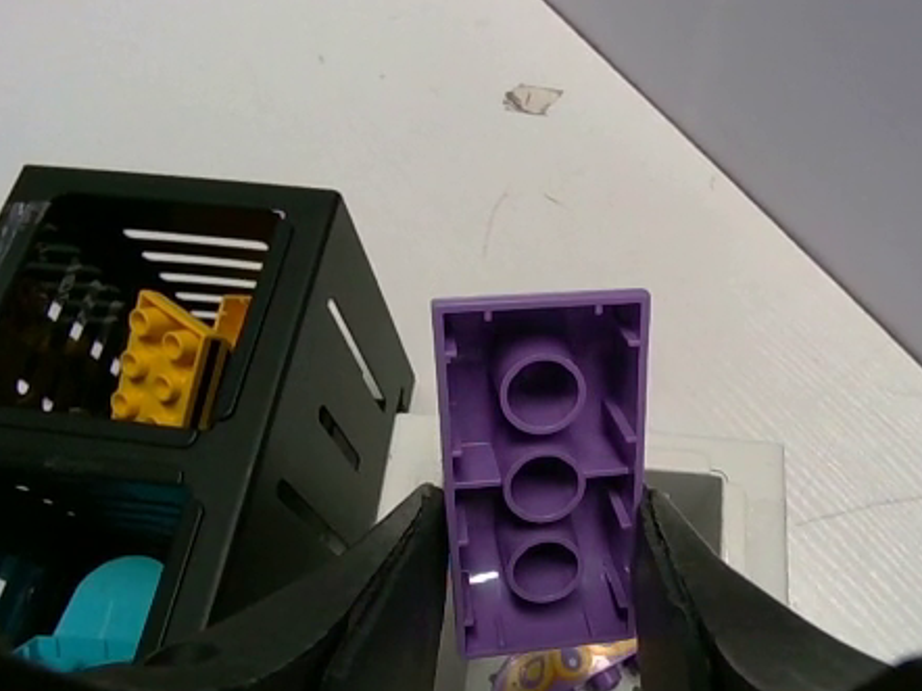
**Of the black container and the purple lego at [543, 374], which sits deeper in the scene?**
black container

